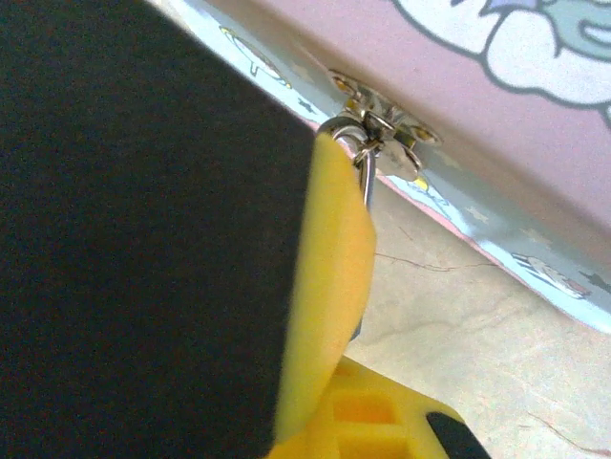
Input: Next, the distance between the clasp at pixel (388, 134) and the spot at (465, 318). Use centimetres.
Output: Around 7.9 cm.
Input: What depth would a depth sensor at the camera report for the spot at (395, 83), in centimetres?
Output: Around 6.0 cm.
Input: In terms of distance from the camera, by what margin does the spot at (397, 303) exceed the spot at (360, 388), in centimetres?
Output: Around 5.9 cm.
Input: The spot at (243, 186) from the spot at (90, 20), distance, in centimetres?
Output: Around 1.8 cm.
